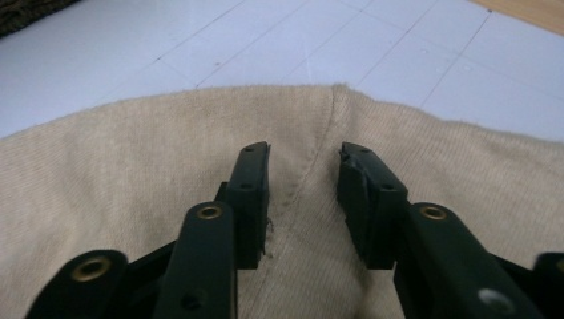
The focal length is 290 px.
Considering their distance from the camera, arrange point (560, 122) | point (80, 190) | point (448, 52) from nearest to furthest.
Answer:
point (80, 190) → point (560, 122) → point (448, 52)

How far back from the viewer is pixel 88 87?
0.141 m

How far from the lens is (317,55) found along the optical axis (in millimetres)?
151

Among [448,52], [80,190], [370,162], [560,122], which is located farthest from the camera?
[448,52]

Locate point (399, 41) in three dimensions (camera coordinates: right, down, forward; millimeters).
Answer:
(64, -64, 156)

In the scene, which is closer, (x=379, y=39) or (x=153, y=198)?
(x=153, y=198)

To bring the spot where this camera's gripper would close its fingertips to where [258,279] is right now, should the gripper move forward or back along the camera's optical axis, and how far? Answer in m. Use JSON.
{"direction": "back", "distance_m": 0.026}

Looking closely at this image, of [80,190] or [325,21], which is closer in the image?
[80,190]

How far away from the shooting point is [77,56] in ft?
0.496

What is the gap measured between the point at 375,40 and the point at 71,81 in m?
0.159

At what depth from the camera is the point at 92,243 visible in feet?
0.295

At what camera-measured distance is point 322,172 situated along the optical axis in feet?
0.328

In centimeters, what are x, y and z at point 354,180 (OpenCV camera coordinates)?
(2.1, 0.6, 8.4)

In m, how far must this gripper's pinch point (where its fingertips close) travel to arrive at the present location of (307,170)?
0.012

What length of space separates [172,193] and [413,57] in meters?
0.134

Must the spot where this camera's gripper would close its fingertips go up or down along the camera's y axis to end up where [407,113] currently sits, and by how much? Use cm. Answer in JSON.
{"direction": "up", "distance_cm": 2.7}

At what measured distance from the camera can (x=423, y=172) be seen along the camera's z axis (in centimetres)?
11.6

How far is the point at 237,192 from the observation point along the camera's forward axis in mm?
72

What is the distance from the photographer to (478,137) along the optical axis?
124 mm

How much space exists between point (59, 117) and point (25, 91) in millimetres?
28

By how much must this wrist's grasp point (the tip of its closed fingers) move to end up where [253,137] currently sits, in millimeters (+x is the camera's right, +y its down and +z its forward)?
(-20, -15, 5)

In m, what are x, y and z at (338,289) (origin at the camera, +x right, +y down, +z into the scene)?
(0.019, 0.043, 0.095)

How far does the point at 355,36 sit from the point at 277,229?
0.117m

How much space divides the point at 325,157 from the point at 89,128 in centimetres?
9.1

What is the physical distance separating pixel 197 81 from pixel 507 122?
0.475 feet

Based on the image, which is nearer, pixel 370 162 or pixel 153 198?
pixel 370 162

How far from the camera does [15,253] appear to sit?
0.102m
